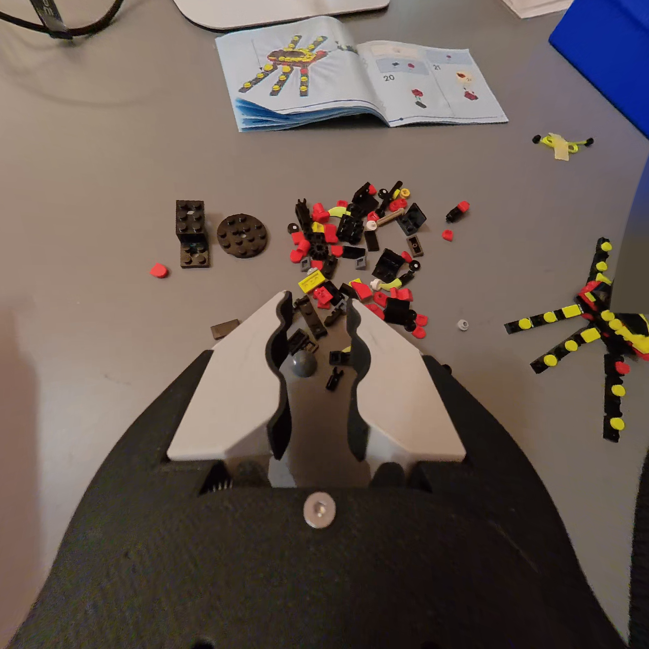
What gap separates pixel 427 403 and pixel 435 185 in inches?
8.62

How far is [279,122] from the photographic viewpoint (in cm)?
21.1

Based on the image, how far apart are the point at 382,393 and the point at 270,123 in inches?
8.91

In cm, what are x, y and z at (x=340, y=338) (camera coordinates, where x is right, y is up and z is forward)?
(1.1, -0.9, 17.6)

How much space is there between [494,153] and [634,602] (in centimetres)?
33.9

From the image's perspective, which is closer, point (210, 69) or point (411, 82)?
point (210, 69)

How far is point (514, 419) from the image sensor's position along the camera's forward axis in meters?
0.182

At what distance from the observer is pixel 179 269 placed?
169 millimetres

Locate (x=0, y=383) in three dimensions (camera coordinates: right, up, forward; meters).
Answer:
(-0.160, -0.029, 0.134)

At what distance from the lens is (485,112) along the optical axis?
27.2 cm

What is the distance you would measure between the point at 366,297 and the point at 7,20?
0.967 ft

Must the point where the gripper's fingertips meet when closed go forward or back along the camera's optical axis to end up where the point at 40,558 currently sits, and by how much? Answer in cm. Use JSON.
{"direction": "back", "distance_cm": 3.4}

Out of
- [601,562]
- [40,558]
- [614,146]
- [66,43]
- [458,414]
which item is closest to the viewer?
[458,414]

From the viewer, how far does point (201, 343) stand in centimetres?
15.8

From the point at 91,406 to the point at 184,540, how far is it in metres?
0.133

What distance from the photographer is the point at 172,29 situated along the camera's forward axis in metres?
0.226

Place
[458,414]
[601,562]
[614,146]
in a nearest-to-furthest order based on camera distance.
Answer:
[458,414] < [601,562] < [614,146]

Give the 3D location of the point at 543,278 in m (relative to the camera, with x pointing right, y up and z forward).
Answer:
(0.179, 0.038, 0.223)

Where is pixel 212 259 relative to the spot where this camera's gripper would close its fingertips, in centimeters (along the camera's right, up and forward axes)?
(-7.2, 2.7, 2.2)

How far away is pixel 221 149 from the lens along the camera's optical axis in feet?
0.658

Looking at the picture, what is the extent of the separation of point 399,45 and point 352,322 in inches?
12.61

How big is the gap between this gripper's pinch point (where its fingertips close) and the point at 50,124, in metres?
0.218

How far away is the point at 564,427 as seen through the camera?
0.613ft

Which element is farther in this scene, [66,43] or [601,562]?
[66,43]

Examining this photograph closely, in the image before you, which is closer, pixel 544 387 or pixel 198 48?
pixel 544 387

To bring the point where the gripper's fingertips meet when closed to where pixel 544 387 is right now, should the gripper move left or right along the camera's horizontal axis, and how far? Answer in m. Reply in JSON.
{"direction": "right", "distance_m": 0.156}

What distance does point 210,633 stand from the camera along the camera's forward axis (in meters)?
0.038
